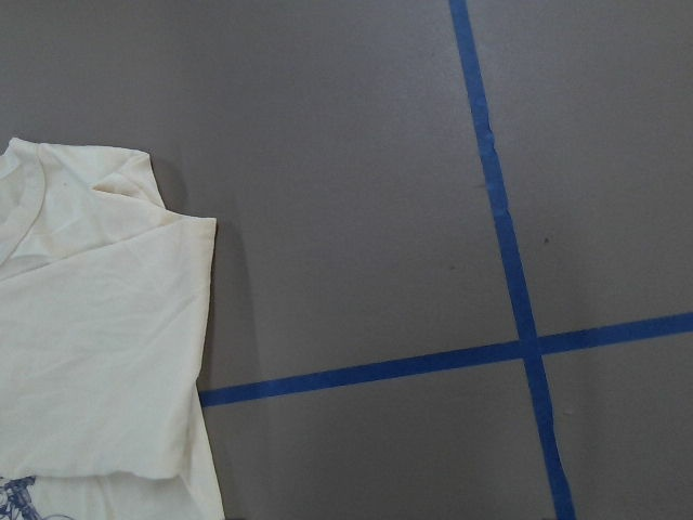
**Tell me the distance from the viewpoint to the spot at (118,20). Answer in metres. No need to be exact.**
0.36 metres

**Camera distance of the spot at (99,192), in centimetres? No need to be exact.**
32 centimetres

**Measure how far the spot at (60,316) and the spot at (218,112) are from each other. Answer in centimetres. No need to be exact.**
17 centimetres

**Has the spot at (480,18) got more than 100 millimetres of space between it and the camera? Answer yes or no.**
yes

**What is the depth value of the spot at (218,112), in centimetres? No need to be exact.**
33 centimetres

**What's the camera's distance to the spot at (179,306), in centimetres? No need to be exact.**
30 centimetres

